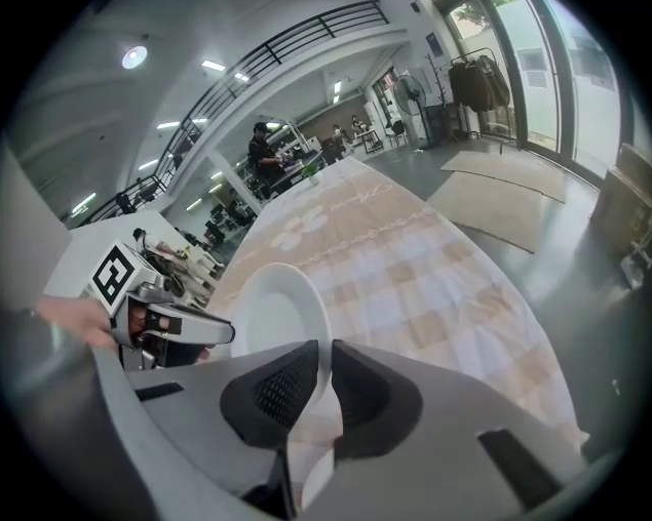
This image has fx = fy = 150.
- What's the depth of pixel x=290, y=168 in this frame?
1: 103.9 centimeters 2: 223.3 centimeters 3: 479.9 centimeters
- 2: 223.3 centimeters
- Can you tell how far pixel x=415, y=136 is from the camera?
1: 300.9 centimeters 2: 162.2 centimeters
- 1: 300.9 centimeters
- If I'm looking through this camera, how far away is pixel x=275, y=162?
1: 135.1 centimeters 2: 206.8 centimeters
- 2: 206.8 centimeters
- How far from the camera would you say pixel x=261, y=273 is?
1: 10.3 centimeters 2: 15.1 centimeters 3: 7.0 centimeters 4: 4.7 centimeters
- 2: 15.1 centimeters
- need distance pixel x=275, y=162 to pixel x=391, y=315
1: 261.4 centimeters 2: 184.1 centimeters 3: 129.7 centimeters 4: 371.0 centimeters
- 1: 261.4 centimeters
